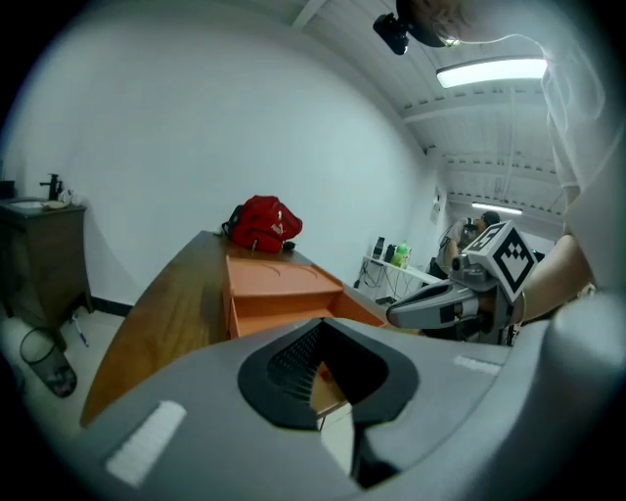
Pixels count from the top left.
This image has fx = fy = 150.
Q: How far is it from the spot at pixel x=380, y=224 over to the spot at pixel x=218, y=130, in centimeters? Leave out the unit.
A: 172.1
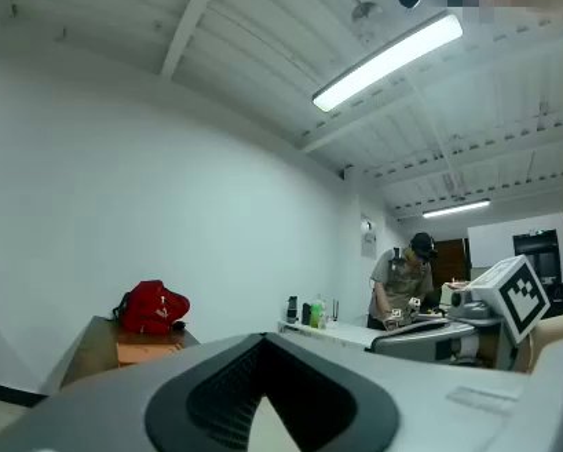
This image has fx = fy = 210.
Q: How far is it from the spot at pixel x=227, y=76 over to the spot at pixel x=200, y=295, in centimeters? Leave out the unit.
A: 192.0
